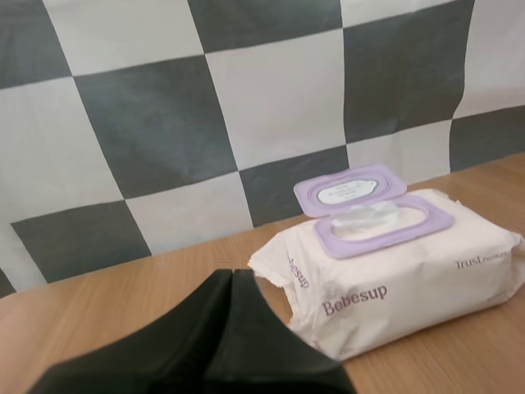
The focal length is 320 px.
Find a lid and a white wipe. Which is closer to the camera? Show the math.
Lid: at (325, 194), depth ≈ 35.3 cm
White wipe: at (356, 304), depth ≈ 24.1 cm
Compare the depths: 24.1 < 35.3
Closer: white wipe
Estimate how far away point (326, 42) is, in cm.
35.9
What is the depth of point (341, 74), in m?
0.382
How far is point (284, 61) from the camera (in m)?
0.367
